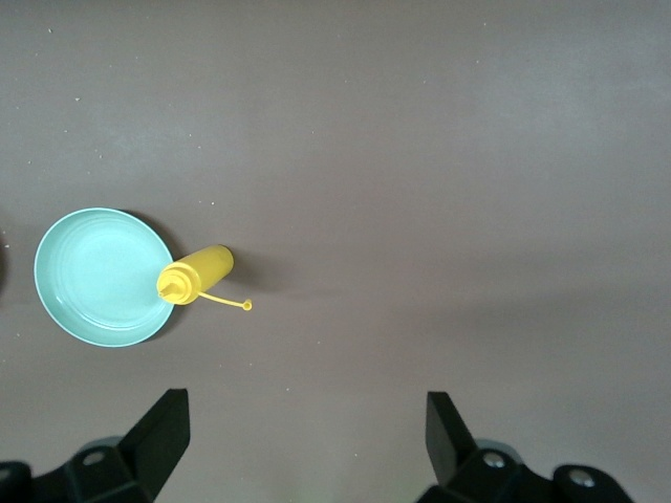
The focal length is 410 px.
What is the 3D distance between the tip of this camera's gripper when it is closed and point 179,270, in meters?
0.306

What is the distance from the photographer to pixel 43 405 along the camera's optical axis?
24.31 inches

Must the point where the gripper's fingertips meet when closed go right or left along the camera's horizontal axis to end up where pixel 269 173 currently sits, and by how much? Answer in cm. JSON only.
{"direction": "left", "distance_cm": 8.1}

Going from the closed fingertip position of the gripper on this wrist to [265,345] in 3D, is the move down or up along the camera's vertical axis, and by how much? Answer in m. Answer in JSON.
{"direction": "down", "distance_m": 0.075}

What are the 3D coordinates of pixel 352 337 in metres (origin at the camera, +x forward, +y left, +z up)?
(0.590, -0.021, -0.123)

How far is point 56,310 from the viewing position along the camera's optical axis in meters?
0.569

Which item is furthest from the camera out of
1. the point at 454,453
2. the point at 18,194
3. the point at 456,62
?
the point at 18,194

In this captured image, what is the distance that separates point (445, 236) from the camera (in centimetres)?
56.3

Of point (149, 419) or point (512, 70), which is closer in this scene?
point (149, 419)

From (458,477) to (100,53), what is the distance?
633mm

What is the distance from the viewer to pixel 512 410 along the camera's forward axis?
60.7 centimetres

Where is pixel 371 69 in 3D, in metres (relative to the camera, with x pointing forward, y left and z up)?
(0.526, -0.044, 0.239)

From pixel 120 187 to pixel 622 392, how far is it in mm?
785

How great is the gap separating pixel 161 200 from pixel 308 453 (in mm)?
436

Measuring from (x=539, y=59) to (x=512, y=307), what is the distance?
33.5cm

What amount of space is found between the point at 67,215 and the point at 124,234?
3.45 inches

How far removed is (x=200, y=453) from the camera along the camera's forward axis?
629 millimetres

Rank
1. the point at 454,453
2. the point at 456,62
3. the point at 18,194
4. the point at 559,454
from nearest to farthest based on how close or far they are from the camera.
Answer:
the point at 454,453
the point at 456,62
the point at 18,194
the point at 559,454

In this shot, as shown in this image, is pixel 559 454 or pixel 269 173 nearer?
pixel 269 173

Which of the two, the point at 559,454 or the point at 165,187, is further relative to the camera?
the point at 559,454

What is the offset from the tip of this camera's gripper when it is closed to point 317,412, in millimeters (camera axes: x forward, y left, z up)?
(449, 21, -182)

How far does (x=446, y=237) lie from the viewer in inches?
22.16

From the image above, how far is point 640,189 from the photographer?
21.54 inches

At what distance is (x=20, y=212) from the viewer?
1.856 feet

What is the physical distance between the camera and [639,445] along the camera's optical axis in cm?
61.3

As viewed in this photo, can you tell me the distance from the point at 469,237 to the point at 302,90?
0.300 meters

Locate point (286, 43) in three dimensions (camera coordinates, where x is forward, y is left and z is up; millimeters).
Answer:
(522, 66, 271)
